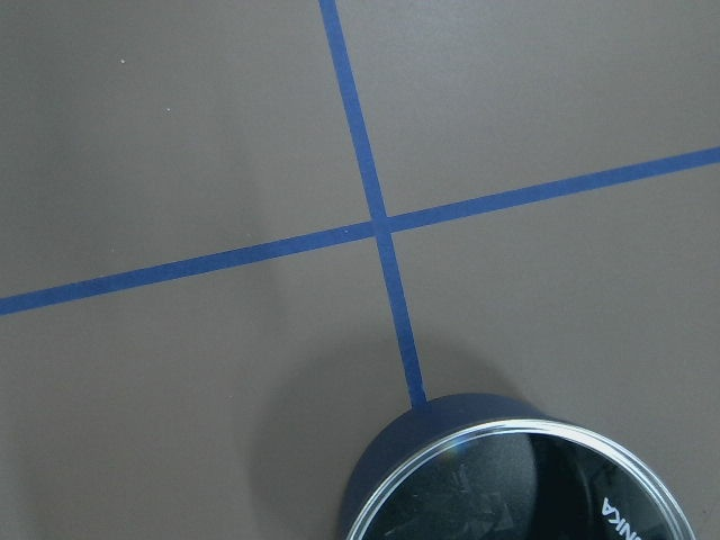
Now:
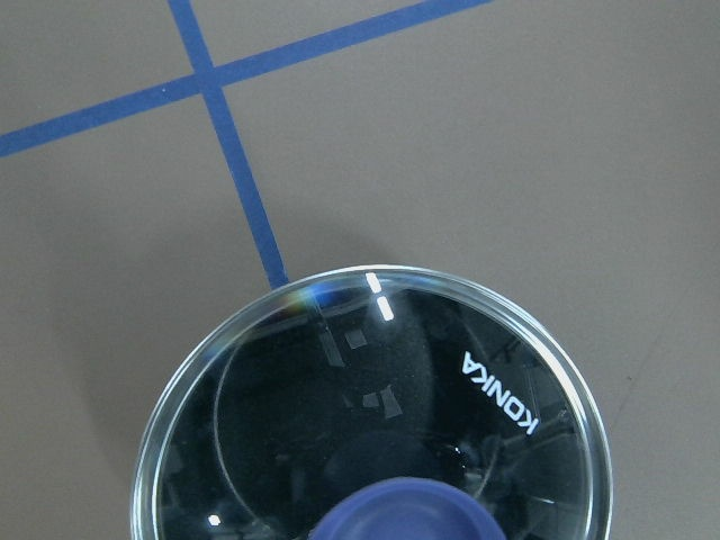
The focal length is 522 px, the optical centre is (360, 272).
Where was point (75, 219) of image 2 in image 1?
[263, 326]
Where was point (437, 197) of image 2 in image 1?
[554, 338]
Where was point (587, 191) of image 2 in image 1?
[680, 347]
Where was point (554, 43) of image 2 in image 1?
[661, 222]
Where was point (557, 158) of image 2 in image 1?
[657, 316]
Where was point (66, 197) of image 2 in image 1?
[259, 307]
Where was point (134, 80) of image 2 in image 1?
[324, 221]
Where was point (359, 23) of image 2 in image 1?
[505, 193]
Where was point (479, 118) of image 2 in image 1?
[595, 277]
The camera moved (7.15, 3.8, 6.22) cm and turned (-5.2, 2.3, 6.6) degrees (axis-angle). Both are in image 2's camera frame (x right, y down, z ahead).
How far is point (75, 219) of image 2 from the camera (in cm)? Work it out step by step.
Match in image 1: (263, 326)
Lens distortion: small
With the camera's turn undone = (263, 326) rotated by (5.2, -2.3, -6.6) degrees = (246, 291)
Disparity in x = 246 - 75 = 171 px
Pixels from centre = 246 - 360 = -114 px
Depth = (focal length * move right - pixels from centre * move ahead) / disparity = (522 * 7.15 - (-114) * 6.22) / 171 = (3732.3 - (-709.08)) / 171 = 4441.38 / 171 = 26.0 cm
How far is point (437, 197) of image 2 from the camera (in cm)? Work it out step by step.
Match in image 1: (554, 338)
Lens distortion: small
With the camera's turn undone = (554, 338) rotated by (5.2, -2.3, -6.6) degrees = (533, 269)
Disparity in x = 533 - 437 = 96 px
Pixels from centre = 533 - 360 = 173 px
Depth = (focal length * move right - pixels from centre * move ahead) / disparity = (522 * 7.15 - 173 * 6.22) / 96 = (3732.3 - 1076.06) / 96 = 2656.24 / 96 = 27.7 cm
